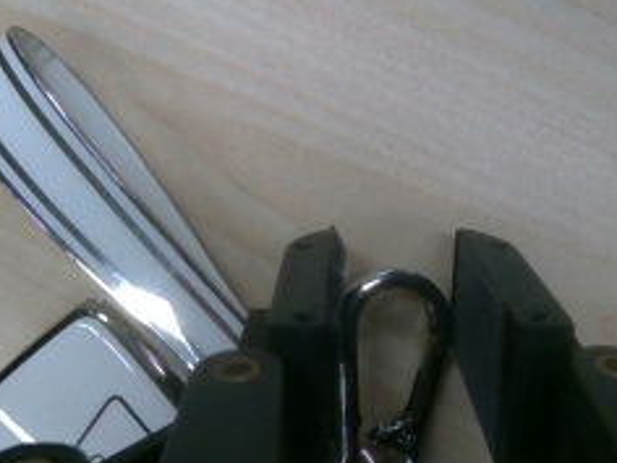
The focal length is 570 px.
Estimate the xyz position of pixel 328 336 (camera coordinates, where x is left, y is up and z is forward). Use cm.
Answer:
(-0.3, -1.4, 7.4)

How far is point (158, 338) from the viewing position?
0.107 meters

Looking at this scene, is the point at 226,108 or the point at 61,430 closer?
the point at 61,430

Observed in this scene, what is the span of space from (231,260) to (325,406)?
5.0 centimetres

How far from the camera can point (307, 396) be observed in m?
0.075

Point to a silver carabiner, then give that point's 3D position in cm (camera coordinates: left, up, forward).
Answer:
(393, 346), at (-1.4, -1.9, 9.5)

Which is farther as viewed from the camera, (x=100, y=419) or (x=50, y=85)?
(x=50, y=85)

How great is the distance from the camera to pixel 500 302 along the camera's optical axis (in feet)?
0.238

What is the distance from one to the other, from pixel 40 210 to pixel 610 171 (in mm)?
109

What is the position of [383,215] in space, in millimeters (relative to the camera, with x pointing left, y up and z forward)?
(-15, 3, 115)

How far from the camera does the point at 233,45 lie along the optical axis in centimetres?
11.9

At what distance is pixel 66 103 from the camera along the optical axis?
0.117m

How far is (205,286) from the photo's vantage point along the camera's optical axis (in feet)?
0.367

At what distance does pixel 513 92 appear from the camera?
0.112 meters

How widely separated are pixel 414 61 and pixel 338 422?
0.071 m

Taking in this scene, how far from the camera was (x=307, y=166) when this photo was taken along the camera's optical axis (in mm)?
117
